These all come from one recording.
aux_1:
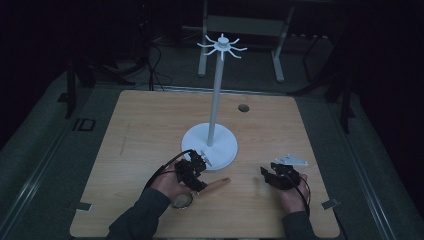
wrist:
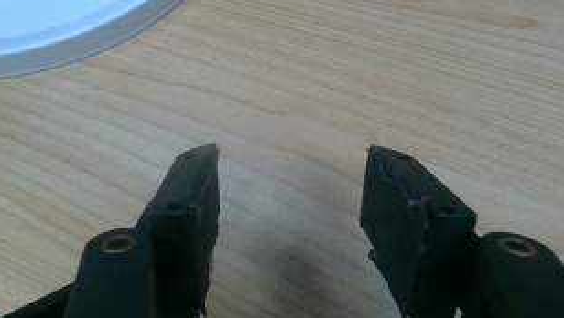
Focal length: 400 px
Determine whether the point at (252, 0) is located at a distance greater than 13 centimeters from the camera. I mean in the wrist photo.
Yes.
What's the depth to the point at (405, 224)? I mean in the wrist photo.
8.0 centimeters.
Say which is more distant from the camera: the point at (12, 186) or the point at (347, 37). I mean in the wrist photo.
The point at (347, 37).
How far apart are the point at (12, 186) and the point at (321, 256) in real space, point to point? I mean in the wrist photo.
11.3 centimeters.
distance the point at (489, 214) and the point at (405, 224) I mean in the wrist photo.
7.9 centimeters.
